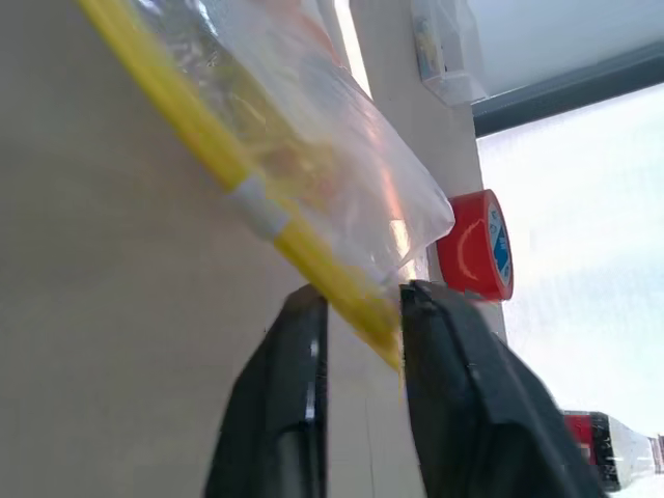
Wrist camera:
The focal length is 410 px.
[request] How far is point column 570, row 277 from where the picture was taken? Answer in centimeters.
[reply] 71.3
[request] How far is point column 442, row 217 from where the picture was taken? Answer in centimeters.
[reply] 15.1
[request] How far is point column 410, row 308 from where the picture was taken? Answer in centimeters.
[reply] 8.3
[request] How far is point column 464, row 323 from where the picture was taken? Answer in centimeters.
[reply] 7.2
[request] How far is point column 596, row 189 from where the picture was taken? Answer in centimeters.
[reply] 71.2
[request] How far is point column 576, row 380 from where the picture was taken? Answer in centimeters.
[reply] 69.3
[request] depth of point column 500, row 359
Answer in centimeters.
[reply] 6.5
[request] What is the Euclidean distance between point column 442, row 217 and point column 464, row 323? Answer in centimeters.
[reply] 8.6
